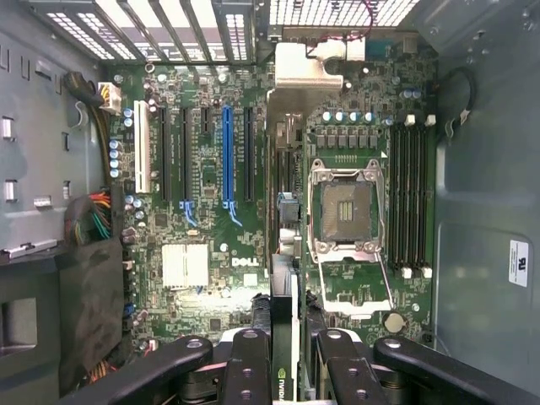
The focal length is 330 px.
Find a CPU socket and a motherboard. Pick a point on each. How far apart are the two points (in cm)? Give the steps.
CPU socket: at (346, 207), depth ~ 32.9 cm
Motherboard: at (188, 134), depth ~ 32.2 cm
Difference in the image plane ~ 17.0 cm
Depth difference = 32.9 - 32.2 = 0.7 cm
Distance = sqrt(difference in the image plane**2 + depth difference**2) = sqrt(17.0**2 + 0.7**2) = 17.0 cm
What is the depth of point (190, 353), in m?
0.093
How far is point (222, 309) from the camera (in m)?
0.332
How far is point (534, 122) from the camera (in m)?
0.205
